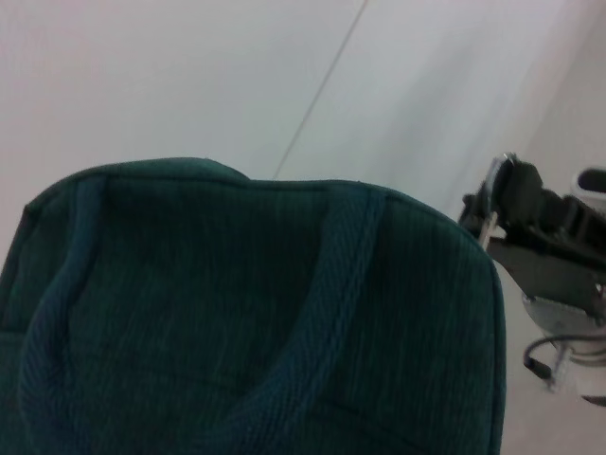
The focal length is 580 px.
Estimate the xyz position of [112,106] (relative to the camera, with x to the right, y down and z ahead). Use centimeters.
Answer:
(-14.7, -9.8, 46.1)

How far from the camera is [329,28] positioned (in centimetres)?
63.4

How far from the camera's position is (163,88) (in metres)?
0.492

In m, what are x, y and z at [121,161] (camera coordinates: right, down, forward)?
(-0.149, -0.058, 0.494)

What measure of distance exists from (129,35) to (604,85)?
1490 mm

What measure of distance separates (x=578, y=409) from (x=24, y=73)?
1528mm

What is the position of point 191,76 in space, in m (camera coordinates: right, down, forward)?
(-0.093, -0.135, 0.511)

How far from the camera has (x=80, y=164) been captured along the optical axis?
0.463 meters

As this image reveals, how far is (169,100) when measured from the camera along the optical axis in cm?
50.3

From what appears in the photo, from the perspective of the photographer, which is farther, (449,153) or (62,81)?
(449,153)

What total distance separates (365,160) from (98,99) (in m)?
0.469

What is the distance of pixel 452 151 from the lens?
1.112m

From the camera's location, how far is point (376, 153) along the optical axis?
85.7 cm

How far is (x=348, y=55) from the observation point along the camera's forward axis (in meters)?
0.687

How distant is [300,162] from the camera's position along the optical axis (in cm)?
70.8

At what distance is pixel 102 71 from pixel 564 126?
1.452m

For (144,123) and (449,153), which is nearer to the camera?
(144,123)

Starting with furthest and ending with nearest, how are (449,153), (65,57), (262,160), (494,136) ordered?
1. (494,136)
2. (449,153)
3. (262,160)
4. (65,57)

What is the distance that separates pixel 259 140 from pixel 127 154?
172 millimetres

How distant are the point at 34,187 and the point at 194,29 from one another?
0.183 meters

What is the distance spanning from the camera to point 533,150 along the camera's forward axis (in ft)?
5.260

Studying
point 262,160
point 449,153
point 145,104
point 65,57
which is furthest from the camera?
point 449,153

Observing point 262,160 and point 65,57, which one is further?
point 262,160
